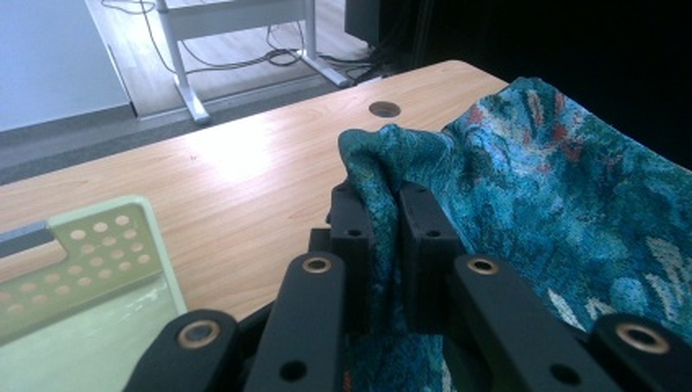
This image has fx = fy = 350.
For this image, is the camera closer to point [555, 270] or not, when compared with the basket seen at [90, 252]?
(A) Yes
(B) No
(A)
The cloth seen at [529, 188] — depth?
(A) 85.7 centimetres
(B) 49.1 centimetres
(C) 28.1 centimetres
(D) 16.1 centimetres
(D)
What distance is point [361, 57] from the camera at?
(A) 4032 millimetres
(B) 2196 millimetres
(B)
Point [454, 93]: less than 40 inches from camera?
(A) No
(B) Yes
(B)
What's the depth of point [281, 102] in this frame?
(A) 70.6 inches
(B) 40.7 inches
(A)
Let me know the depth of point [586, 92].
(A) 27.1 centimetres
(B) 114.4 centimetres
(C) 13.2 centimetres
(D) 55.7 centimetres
(B)
